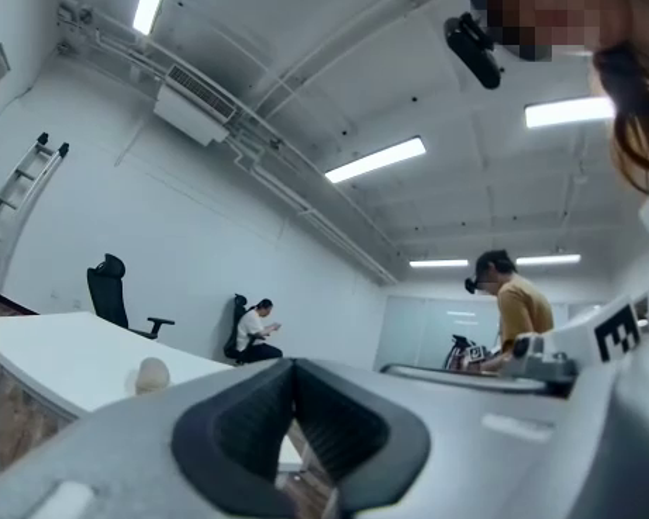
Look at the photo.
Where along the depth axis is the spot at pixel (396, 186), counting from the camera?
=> approximately 11.9 feet
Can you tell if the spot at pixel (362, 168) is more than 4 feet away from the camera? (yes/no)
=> yes
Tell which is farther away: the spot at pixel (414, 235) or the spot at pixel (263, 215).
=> the spot at pixel (414, 235)
